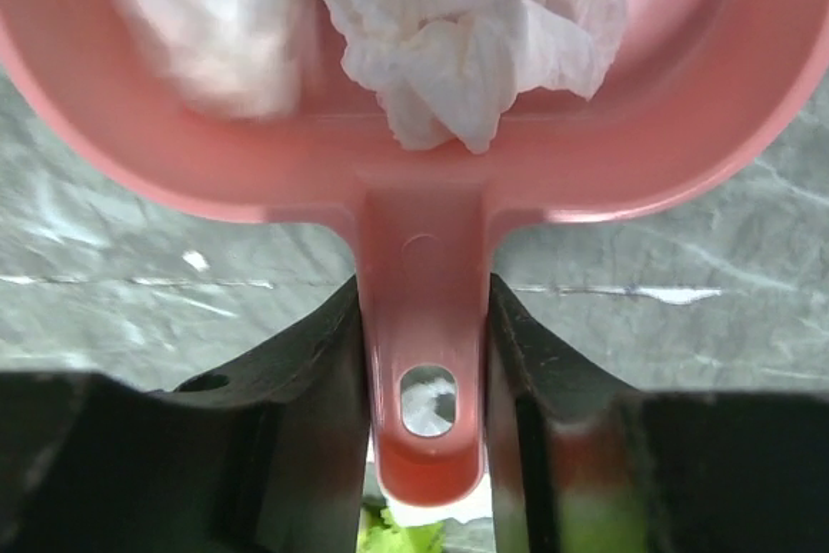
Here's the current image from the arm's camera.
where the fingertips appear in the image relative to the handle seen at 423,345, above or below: Above.
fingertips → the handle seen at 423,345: 2.8 centimetres.
